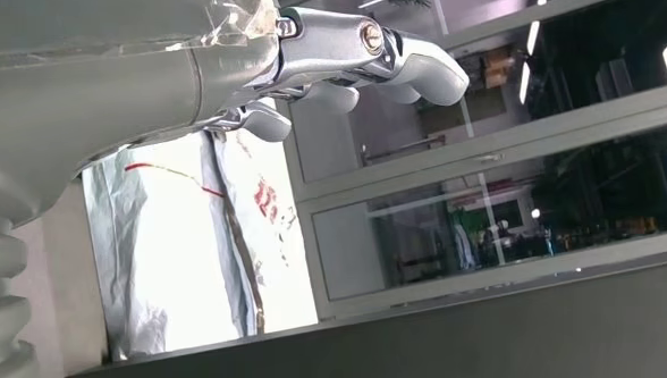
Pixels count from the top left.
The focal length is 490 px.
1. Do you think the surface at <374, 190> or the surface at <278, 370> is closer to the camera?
the surface at <278, 370>
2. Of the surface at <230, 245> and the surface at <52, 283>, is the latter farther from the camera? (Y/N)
N
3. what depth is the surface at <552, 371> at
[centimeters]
23.5 cm
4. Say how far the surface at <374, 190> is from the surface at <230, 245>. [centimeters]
203.1 cm
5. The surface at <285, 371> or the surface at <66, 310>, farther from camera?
the surface at <66, 310>
